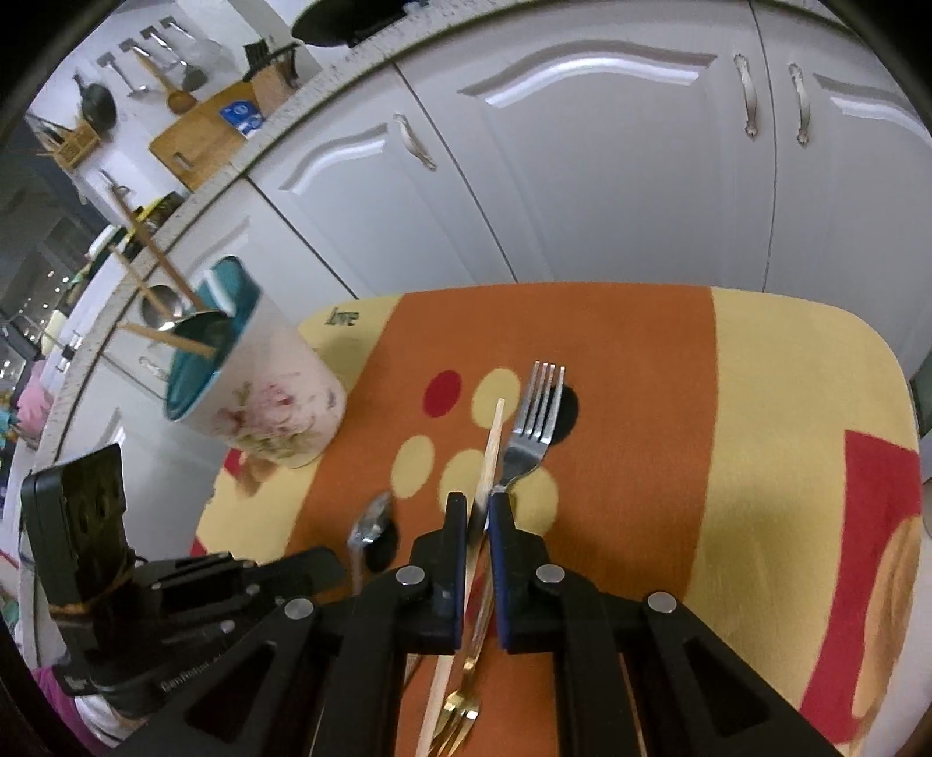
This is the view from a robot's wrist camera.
Which is at a greater distance from the camera, the small gold fork seen at <461, 708> or the larger fork seen at <533, 423>? Answer in JSON.
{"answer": "larger fork"}
Camera distance of the tablecloth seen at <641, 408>, in cm? Answer in JSON.
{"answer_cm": 18}
Next, the distance between the small gold fork seen at <461, 708> and the larger fork seen at <533, 423>. Use cm. Answer in JSON.
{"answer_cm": 16}
In this picture, how far from the camera is the utensil holder, in cm? Answer in JSON.
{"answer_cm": 22}
